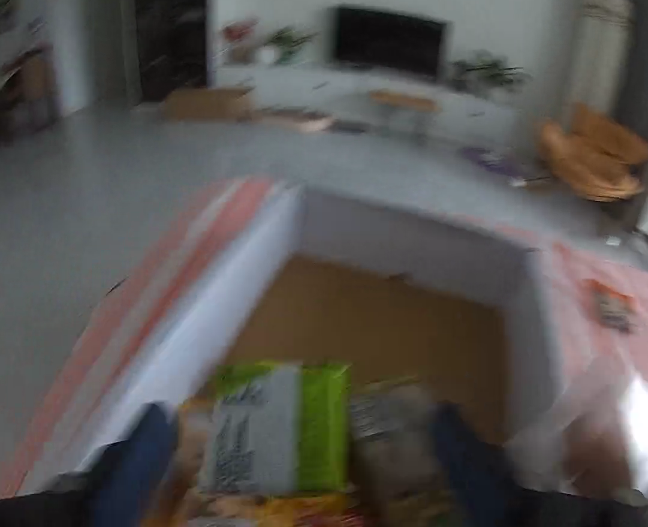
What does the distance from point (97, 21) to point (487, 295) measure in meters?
4.054

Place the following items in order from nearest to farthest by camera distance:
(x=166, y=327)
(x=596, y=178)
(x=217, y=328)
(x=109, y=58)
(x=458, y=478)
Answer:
(x=458, y=478), (x=166, y=327), (x=217, y=328), (x=596, y=178), (x=109, y=58)

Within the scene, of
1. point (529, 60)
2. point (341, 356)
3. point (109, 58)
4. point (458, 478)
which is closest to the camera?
point (458, 478)

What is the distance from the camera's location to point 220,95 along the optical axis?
248.3 centimetres

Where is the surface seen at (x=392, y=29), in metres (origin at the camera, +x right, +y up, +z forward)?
(0.545, 1.807, 2.397)

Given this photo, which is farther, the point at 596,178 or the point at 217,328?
the point at 596,178

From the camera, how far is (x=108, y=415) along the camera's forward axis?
185mm

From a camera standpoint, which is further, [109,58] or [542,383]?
[109,58]

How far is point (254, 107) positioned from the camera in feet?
9.246

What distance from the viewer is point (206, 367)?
0.314 metres

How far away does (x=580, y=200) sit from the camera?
7.266 feet

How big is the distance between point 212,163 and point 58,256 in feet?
3.386

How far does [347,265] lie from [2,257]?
5.828ft

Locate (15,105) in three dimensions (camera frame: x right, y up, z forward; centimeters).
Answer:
(-285.3, 165.0, 236.2)

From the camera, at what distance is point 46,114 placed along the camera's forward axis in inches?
104.57

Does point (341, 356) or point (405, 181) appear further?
point (405, 181)

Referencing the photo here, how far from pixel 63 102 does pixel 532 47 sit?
4.184m

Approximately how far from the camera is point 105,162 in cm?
206.4

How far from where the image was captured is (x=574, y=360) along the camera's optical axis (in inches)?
15.62

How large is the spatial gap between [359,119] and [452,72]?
855 millimetres

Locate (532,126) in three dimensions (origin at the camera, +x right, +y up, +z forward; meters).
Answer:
(1.641, 1.116, 2.442)

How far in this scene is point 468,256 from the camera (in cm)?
41.8

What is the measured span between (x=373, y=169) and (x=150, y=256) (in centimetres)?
182.7
